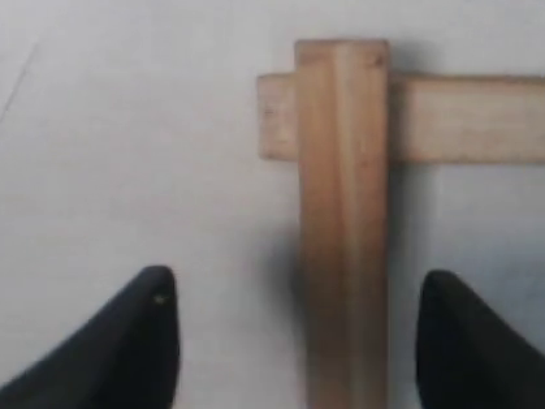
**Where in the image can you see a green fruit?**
I can't answer that: there isn't a green fruit in the photo.

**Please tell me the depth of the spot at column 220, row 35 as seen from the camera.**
13.9 centimeters.

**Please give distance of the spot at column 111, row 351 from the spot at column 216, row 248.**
6.8 centimeters.

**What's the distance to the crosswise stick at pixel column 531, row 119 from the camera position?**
13.2 centimeters.

